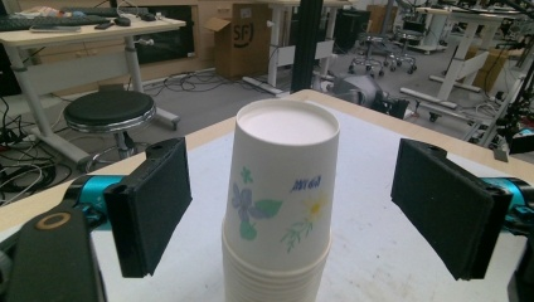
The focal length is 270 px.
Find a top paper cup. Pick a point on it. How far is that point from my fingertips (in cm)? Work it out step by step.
Where the fingertips would meet: pixel (290, 168), depth ≈ 11.4 cm
Top paper cup: pixel (277, 228), depth ≈ 14.0 cm
Forward = object depth - fingertip depth = 14.0 - 11.4 = 2.6 cm
Right of the fingertips ≈ -0.4 cm
Down from the fingertips ≈ 3.2 cm
Straight-line distance = sqrt(forward^2 + right^2 + down^2) = sqrt(2.6^2 + (-0.4)^2 + 3.2^2) = 4.1 cm
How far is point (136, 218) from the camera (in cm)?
6.7
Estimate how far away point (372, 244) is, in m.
0.30
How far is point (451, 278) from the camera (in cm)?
27.3
